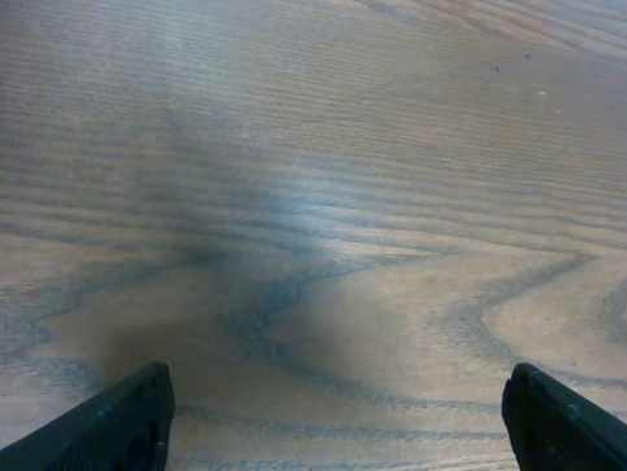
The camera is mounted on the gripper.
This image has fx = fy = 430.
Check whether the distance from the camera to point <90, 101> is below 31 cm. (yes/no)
yes
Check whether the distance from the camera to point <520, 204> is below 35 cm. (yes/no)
yes
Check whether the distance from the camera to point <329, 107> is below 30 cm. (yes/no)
yes
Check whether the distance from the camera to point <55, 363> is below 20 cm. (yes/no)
yes
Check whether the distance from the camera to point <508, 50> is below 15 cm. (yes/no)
no
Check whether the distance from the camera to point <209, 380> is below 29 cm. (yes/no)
yes
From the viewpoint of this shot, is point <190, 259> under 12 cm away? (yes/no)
no
